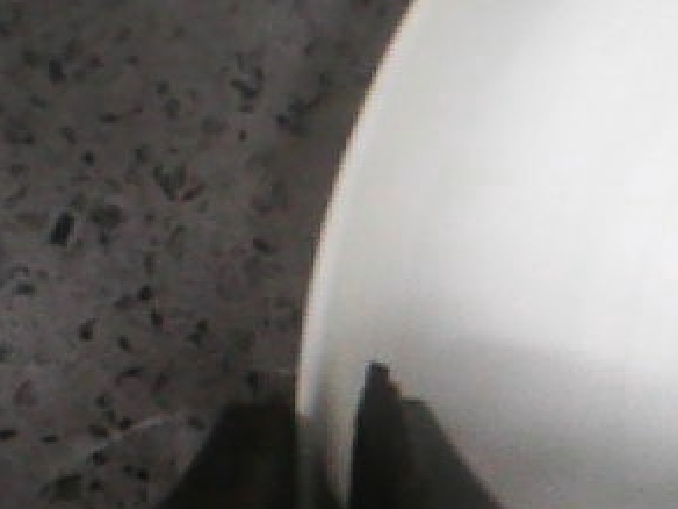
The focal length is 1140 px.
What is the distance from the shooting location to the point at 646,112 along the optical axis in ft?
0.46

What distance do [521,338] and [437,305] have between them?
1.1 cm

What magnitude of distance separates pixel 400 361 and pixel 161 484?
3.1 cm

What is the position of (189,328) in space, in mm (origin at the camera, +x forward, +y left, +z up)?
(131, 17, -9)

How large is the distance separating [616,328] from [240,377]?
4.7cm

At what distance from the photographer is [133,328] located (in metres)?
0.13

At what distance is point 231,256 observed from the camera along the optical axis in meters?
0.13

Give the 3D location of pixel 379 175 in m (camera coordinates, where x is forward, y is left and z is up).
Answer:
(0.135, -0.005, 0.009)

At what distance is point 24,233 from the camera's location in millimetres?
128

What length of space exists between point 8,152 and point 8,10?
0.02m

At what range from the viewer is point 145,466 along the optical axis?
0.13 metres

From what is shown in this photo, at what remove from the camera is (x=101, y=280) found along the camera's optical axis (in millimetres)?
129

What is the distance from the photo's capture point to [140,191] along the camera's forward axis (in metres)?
0.13

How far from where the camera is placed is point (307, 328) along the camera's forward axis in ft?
0.44

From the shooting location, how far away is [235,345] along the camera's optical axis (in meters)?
0.13

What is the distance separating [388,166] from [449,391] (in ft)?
0.09

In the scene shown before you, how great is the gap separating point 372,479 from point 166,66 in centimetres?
5.4

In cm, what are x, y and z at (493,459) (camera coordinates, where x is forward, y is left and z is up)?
(13.7, -1.9, -2.4)
